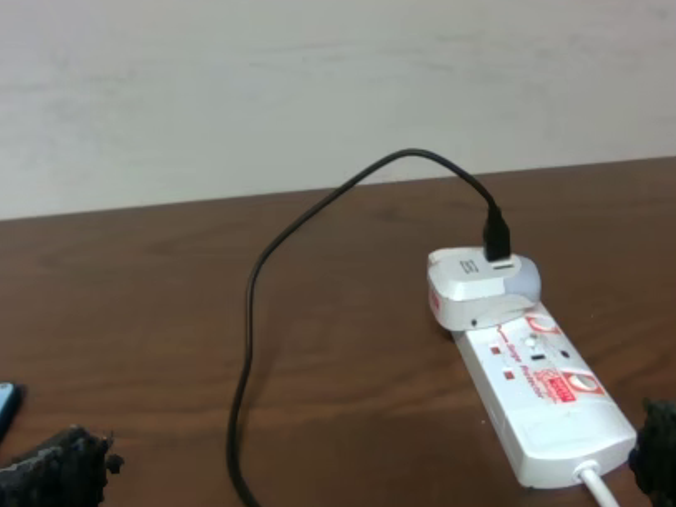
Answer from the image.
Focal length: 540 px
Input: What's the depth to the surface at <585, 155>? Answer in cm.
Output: 62.0 centimeters
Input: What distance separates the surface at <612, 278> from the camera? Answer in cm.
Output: 42.6 centimeters
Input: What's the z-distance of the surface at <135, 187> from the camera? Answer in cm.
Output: 59.4 centimeters
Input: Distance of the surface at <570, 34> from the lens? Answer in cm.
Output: 55.2 centimeters
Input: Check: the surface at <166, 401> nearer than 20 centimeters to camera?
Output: no
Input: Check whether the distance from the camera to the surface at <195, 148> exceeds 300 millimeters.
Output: yes
